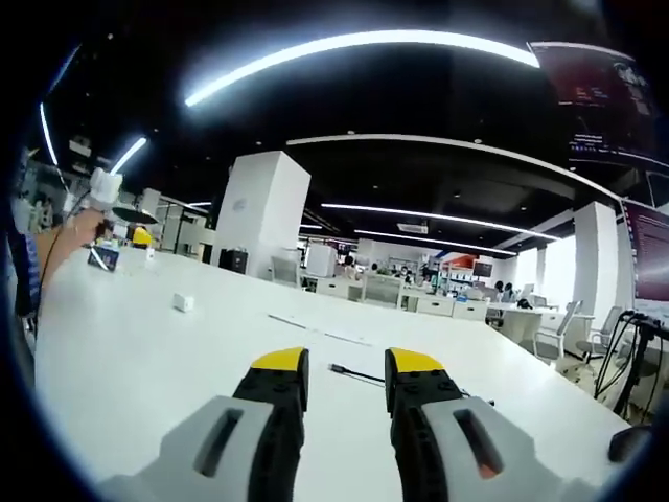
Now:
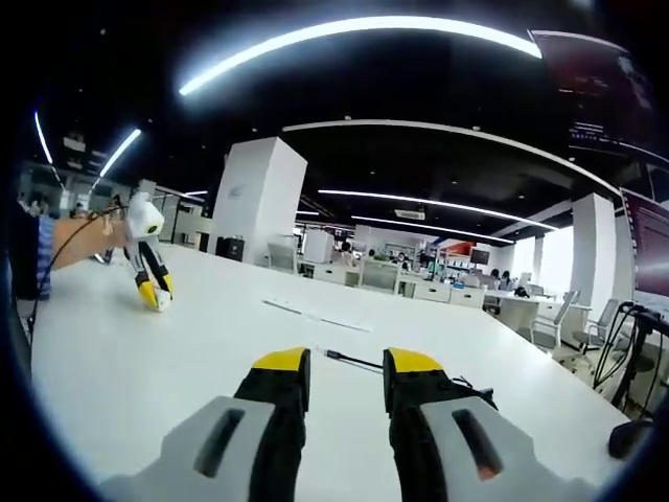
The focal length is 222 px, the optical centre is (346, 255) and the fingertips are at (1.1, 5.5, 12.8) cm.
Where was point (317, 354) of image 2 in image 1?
[320, 366]
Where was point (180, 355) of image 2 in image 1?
[182, 363]
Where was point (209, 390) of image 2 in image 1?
[208, 394]
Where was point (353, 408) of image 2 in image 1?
[355, 417]
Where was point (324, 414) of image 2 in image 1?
[327, 425]
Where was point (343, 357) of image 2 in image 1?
[347, 371]
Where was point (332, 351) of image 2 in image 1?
[337, 366]
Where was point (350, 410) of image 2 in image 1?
[353, 421]
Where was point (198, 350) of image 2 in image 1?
[200, 360]
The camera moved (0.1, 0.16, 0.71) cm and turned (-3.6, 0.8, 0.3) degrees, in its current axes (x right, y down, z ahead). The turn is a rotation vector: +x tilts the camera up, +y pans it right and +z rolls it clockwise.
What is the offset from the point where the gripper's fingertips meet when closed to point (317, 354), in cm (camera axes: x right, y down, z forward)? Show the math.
In image 1: (320, 366)
Lens distortion: small
Without the rotation = (320, 366) rotated by (3.6, -0.8, -0.3) degrees = (318, 349)
Disparity in y = 349 - 354 = -5 px, too small to triangulate
Estimated depth: about 32.2 cm
Right of the camera: about -4.5 cm
Down from the camera: about 15.6 cm
From the fingertips = (right, down, depth) - fingertips = (-4.5, 15.6, 32.2) - (1.1, 5.5, 12.8) = (-5.6, 10.1, 19.4) cm
Would closing now pinch that exact spot? no
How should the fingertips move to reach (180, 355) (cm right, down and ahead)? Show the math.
In image 1: (182, 363)
Lens distortion: too large to triangulate
Estimated depth: about 20.1 cm
Right of the camera: about -21.2 cm
Down from the camera: about 12.7 cm
From the fingertips = (right, down, depth) - fingertips = (-21.2, 12.7, 20.1) - (1.1, 5.5, 12.8) = (-22.3, 7.2, 7.3) cm
Would closing now pinch that exact spot? no
